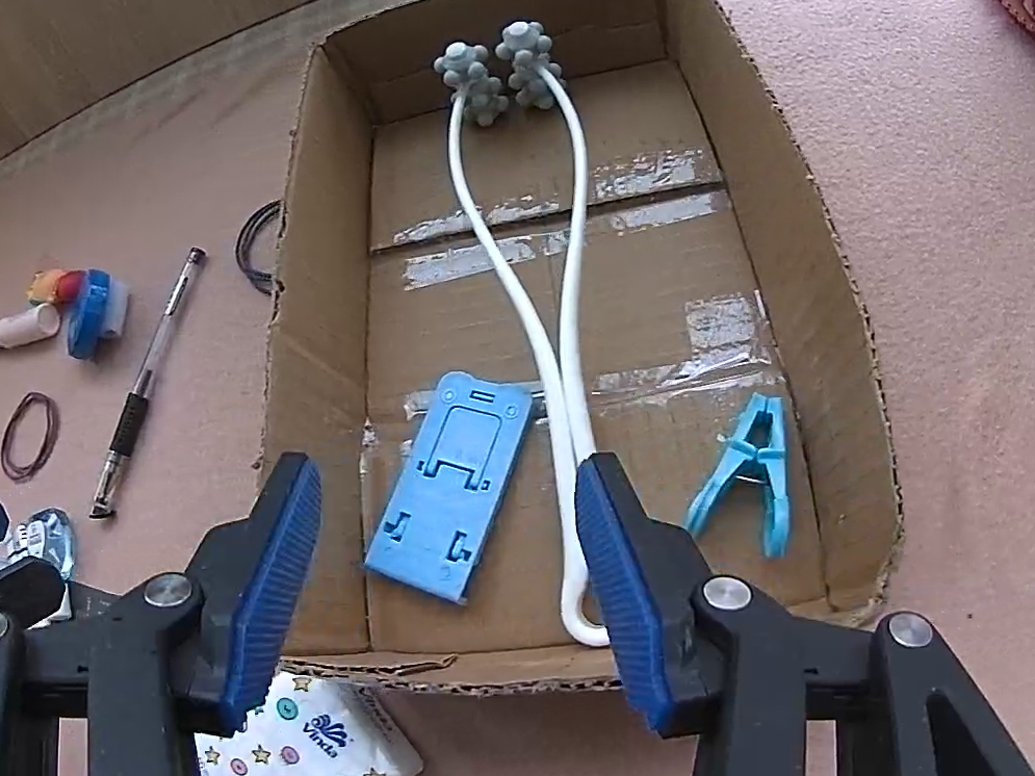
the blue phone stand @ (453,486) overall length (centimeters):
7.6
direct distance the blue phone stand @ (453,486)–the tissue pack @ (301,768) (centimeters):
11.2
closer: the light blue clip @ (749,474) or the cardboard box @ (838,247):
cardboard box
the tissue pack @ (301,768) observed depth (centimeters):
16.5
